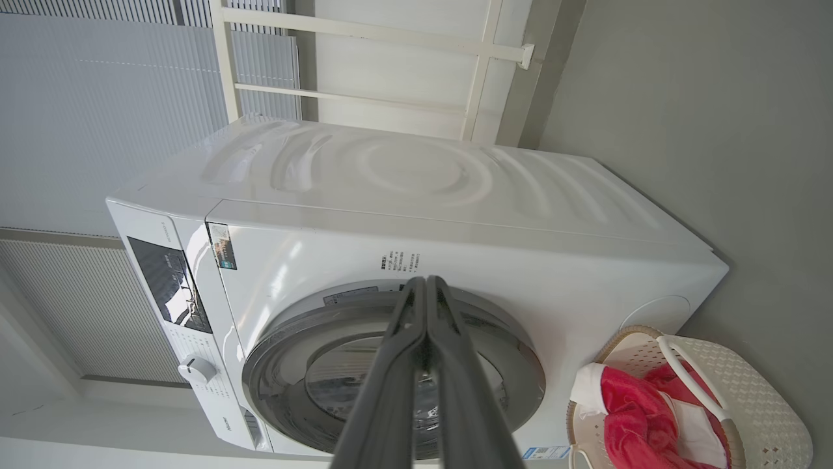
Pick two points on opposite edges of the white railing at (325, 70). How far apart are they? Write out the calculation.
Physical size ~ 89.0 cm
Edges: (220, 70), (486, 70)
Apparent size = 486 - 220 = 266 px
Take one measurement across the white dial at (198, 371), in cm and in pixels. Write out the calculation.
Physical size ~ 5.6 cm
Edges: (184, 358), (209, 381)
Apparent size = sqrt((209 - 184)**2 + (381 - 358)**2) = 34 px
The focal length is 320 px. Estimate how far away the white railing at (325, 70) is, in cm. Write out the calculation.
Distance from the camera = focal length * physical size / apparent size = 320 * 89.0 / 266 = 107.1 cm
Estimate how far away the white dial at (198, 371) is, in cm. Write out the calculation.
Distance from the camera = focal length * physical size / apparent size = 320 * 5.6 / 34 = 52.7 cm
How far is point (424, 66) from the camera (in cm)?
115.8
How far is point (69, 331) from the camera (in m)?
1.735
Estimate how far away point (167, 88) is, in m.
1.145
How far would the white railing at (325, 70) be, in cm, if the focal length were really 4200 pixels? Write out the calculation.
Distance from the camera = focal length * physical size / apparent size = 4200 * 89.0 / 266 = 1405.3 cm
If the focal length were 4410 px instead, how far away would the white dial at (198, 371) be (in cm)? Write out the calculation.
Distance from the camera = focal length * physical size / apparent size = 4410 * 5.6 / 34 = 726.4 cm
